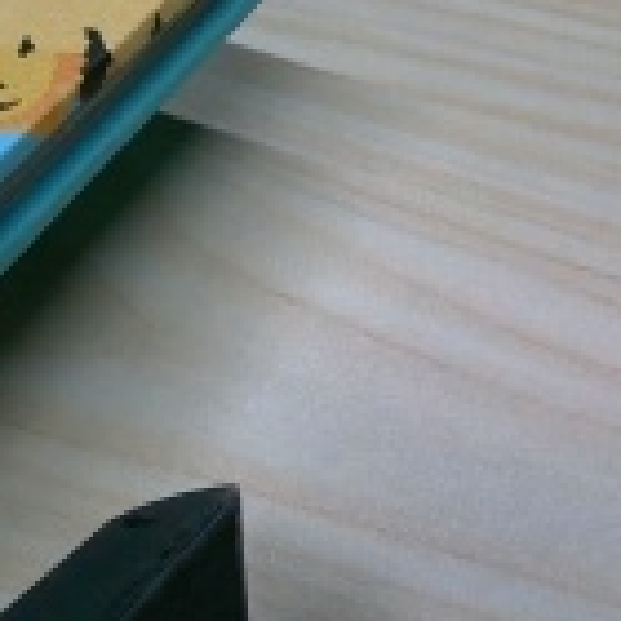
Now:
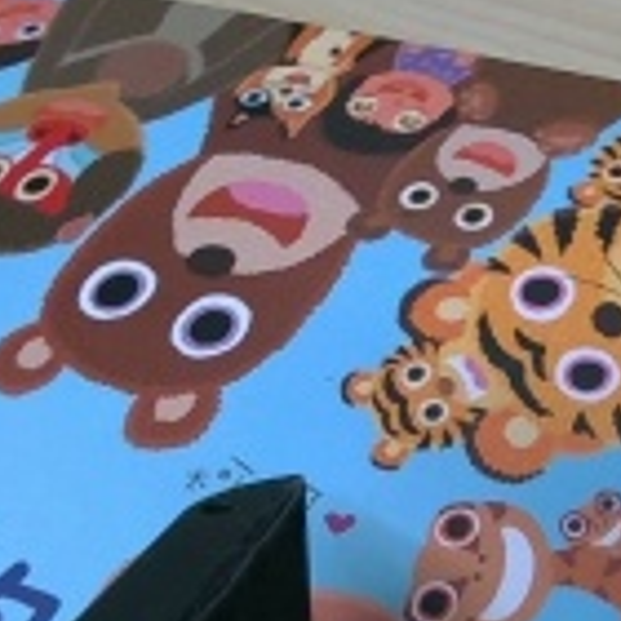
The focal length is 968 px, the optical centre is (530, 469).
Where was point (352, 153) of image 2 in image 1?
out of view
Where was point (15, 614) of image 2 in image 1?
out of view
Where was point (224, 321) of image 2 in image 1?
out of view
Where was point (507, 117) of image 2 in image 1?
out of view
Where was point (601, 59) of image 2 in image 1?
out of view
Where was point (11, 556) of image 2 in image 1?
out of view
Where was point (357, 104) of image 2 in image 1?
out of view
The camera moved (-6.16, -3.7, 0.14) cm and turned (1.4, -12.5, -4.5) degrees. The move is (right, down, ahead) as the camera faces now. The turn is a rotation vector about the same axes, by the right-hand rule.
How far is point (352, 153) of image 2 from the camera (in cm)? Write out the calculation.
In image 1: out of view, so can't triangulate
Depth by eye: about 15.2 cm
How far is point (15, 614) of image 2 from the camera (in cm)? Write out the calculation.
In image 1: out of view, so can't triangulate
Depth by eye: about 10.4 cm
